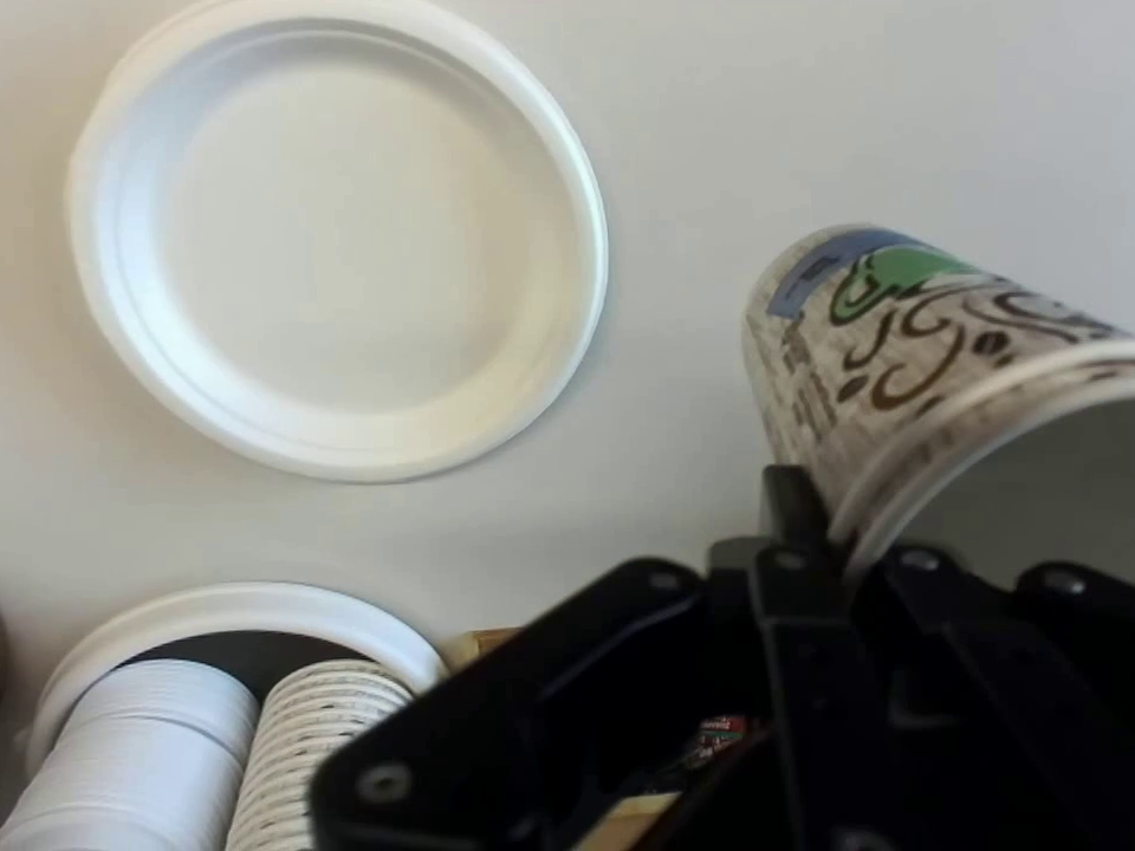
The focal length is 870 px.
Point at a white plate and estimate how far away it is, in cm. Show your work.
Position in the image: (336, 249)
Edges: (69, 241), (608, 241)
Span in the image = 608 - 69 = 539 px
True span ~ 22.3 cm
Depth = focal length * true span / span in the image = 870 * 22.3 / 539 = 36.0 cm
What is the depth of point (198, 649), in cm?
44.0
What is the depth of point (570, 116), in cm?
38.8
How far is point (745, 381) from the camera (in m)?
0.468
